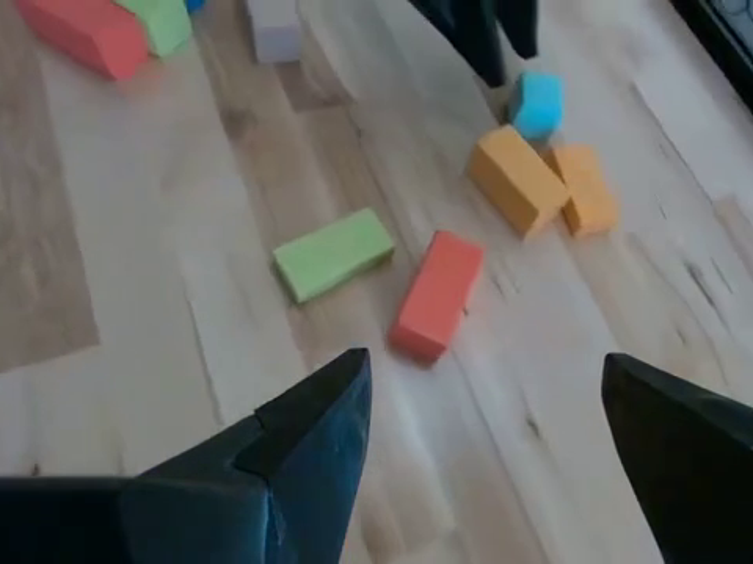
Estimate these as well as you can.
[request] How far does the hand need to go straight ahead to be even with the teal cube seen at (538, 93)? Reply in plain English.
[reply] Depth-wise, along the approach, the teal cube seen at (538, 93) lies in front of the fingers by 26.5 cm.
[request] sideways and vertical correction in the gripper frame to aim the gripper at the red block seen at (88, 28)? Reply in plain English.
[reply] To center the red block seen at (88, 28) on the tool axis, the gripper moves 20.9 cm left and 9.1 cm up.
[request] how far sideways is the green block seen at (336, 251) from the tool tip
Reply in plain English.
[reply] The left/right displacement of the green block seen at (336, 251) relative to the tool tip is 6.9 cm left.
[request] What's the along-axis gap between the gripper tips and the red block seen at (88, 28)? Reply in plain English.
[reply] Projected onto the approach axis, the distance from the fingertips to the red block seen at (88, 28) comes to 21.7 cm.
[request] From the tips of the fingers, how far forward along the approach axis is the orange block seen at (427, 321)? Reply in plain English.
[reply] The along-axis distance from the fingertips to the orange block seen at (427, 321) works out to 13.6 cm.
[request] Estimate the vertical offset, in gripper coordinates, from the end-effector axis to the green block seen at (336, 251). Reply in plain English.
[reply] In the gripper's own frame, the vertical correction needed to align with the green block seen at (336, 251) is 2.4 cm down.
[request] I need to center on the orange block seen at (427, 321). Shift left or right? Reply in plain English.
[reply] The lateral correction needed for the orange block seen at (427, 321) is to the left.
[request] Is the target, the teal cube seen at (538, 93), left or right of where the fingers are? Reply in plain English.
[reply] From the hand's current position, the teal cube seen at (538, 93) is to the right.
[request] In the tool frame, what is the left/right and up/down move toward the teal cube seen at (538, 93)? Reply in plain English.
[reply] The alignment correction needed for the teal cube seen at (538, 93) in gripper coordinates is 5.1 cm right and 5.7 cm up.
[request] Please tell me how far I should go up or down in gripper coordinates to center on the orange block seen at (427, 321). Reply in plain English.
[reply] The TCP, moving up or down in gripper coordinates to center on the orange block seen at (427, 321), needs to go 5.1 cm down.
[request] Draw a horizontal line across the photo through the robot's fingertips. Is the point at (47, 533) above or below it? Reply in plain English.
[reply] The point at (47, 533) appears below the robot's fingertips in the photo.
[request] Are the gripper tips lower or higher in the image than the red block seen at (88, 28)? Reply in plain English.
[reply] The gripper tips are lower in the image.
